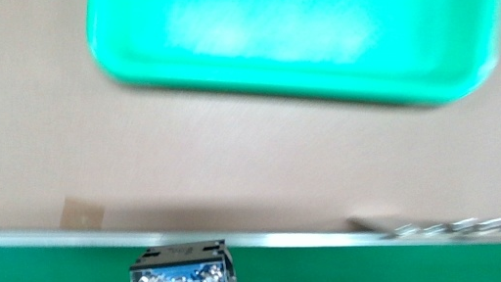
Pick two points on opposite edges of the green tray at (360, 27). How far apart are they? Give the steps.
True size ≈ 25.5 cm
Edges: (87, 29), (499, 29)
Size in the image = 499 − 87 = 412 px
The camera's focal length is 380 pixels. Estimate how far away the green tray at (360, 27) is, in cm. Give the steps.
Distance from the camera = focal length × true size / size in the image = 380 × 25.5 / 412 = 23.5 cm
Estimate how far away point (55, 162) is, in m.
0.267
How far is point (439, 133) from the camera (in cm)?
26.2
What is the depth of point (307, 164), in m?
0.265
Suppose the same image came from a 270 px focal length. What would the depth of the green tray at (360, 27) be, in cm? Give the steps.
Distance from the camera = focal length × true size / size in the image = 270 × 25.5 / 412 = 16.7 cm
